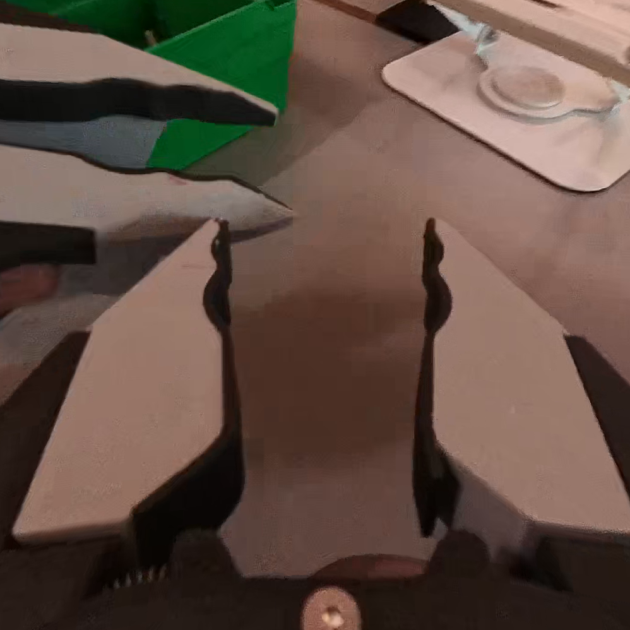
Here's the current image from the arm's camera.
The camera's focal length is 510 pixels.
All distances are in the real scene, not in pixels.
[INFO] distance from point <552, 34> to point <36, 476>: 12.7 inches
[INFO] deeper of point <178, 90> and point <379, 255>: Point <379, 255>
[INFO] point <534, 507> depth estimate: 2.6 inches
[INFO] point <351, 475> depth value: 9.8 inches
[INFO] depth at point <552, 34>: 10.8 inches
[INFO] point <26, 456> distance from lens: 2.9 inches
